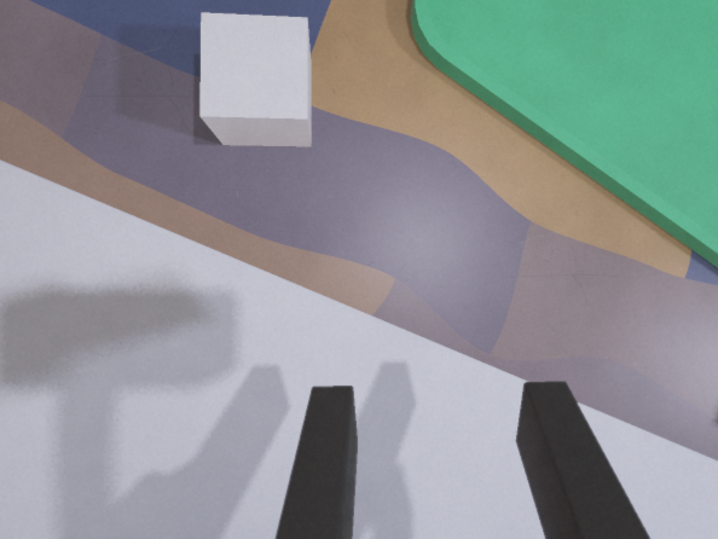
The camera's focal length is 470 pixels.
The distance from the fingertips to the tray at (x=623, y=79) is 18 cm.
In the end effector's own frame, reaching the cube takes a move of 6 cm left, 6 cm up and 9 cm forward.
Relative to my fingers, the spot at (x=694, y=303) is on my right.
